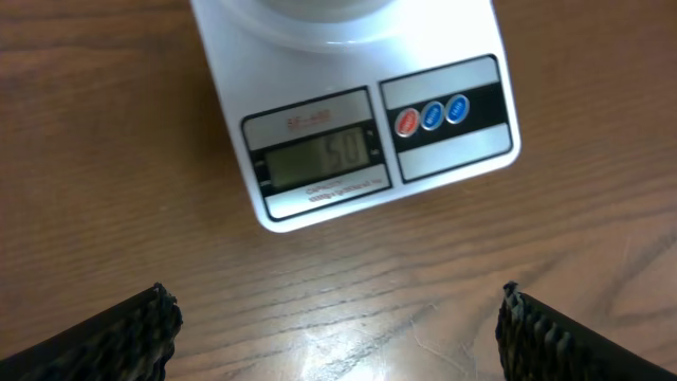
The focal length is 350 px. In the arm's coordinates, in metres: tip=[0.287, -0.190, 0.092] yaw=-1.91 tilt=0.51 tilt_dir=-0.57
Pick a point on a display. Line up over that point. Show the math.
Display: at (328, 155)
Going straight down, the gripper lands at: (317, 257)
Error right in the image ≈ 0.003 m
Error up in the image ≈ 0.055 m
Image right, in the arm's axes = (cos(yaw), sin(yaw)) = (cos(-1.91), sin(-1.91)) = (-0.333, -0.943)
Image up, in the arm's axes = (-sin(yaw), cos(yaw)) = (0.943, -0.333)
Move = error right * image right + error up * image up = 0.003 * (-0.333, -0.943) + 0.055 * (0.943, -0.333) = (0.051, -0.021) m
Goal = tip + move = (0.287, -0.190) + (0.051, -0.021) = (0.338, -0.211) m
Distance to move = sqrt(0.051^2 + (-0.021)^2) = 0.055 m
Lined up before moving (within 0.02 m)? 0.055 >= 0.02, so no
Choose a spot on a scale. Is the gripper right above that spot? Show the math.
Scale: at (365, 90)
Going straight down, the gripper lands at: (317, 257)
Error right in the image ≈ 0.022 m
Error up in the image ≈ 0.088 m
Image right, in the arm's axes = (cos(yaw), sin(yaw)) = (cos(-1.91), sin(-1.91)) = (-0.333, -0.943)
Image up, in the arm's axes = (-sin(yaw), cos(yaw)) = (0.943, -0.333)
Move = error right * image right + error up * image up = 0.022 * (-0.333, -0.943) + 0.088 * (0.943, -0.333) = (0.076, -0.050) m
Goal = tip + move = (0.287, -0.190) + (0.076, -0.050) = (0.363, -0.240) m
Distance to move = sqrt(0.076^2 + (-0.050)^2) = 0.091 m
Lined up (within 0.02 m)? 0.091 >= 0.02, so no
